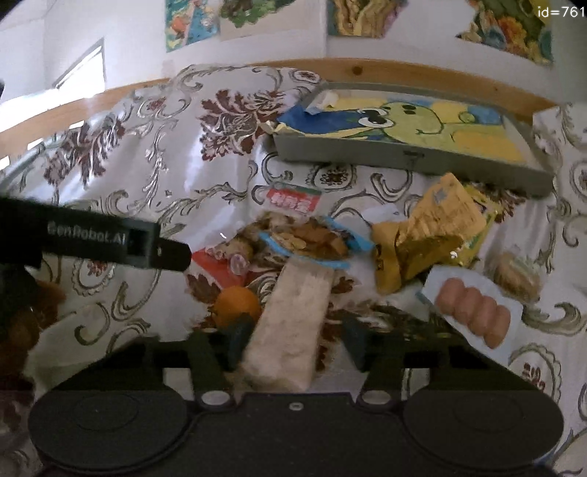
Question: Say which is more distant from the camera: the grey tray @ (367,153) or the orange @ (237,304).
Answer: the grey tray

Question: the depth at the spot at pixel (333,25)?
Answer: roughly 438 mm

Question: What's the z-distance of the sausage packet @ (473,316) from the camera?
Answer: roughly 153 mm

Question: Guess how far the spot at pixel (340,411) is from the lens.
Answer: roughly 52 mm

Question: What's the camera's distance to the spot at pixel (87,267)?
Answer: roughly 213 mm

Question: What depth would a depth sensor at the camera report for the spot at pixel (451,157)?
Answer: roughly 235 mm

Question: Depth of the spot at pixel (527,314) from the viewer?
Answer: roughly 158 mm

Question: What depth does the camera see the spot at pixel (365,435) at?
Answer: roughly 44 mm

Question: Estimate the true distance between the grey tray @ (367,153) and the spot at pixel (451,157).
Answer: roughly 90 mm

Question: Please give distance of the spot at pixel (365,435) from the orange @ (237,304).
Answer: roughly 139 mm

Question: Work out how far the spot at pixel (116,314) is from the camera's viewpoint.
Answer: roughly 180 mm

